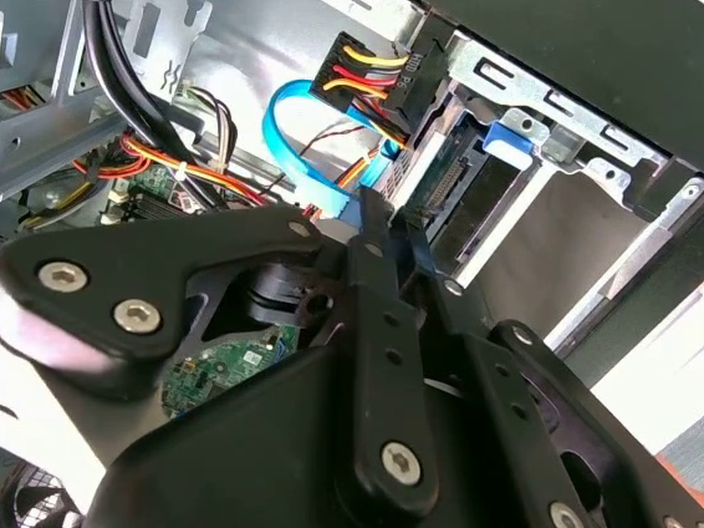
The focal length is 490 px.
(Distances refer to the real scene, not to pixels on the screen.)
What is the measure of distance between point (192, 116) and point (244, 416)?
0.962 ft

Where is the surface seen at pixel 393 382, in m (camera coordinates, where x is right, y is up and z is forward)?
(0.007, -0.019, 0.078)

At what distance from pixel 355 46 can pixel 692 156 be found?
0.11 metres

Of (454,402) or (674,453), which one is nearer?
(454,402)

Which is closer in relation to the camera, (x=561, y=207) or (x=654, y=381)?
(x=561, y=207)

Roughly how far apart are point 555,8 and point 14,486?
40.2 cm

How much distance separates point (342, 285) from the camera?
0.11 meters

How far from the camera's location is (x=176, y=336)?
0.07 m

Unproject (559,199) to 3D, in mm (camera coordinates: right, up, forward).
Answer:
(116, 36, 276)

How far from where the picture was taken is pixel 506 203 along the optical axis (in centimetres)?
18.6

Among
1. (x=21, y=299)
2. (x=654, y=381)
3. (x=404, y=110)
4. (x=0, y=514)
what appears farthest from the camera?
(x=654, y=381)

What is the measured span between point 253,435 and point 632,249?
16.0cm

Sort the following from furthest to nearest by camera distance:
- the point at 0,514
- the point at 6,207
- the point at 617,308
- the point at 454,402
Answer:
the point at 6,207, the point at 0,514, the point at 617,308, the point at 454,402

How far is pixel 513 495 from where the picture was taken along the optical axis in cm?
7.0

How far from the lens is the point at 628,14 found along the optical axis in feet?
0.44

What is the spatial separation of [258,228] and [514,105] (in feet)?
0.31

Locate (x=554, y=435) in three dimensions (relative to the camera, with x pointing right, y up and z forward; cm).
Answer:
(4.3, -3.6, 10.6)

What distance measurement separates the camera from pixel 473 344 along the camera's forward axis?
10.0 cm

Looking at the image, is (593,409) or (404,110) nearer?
(593,409)

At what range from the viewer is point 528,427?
8.2cm

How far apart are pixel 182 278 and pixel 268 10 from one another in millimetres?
262

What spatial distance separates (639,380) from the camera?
1.377 ft

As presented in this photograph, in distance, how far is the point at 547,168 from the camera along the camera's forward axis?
17.6 centimetres
